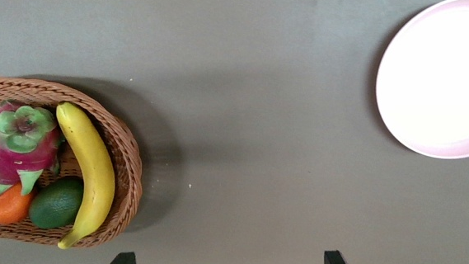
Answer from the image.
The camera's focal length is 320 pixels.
**Which sideways direction, as seen in the image, moves the gripper toward the banana?**
Left

**With respect to the banana, does the pink plate at [444, 81] appear down or up in the frame?**
Up

**Keeping the banana where it is, which way must the pink plate at [444, 81] be moved to reach it, right or left?**
Left

**For the gripper to line itself up with the basket at [32, 91], does it need to move left or right?**
Left

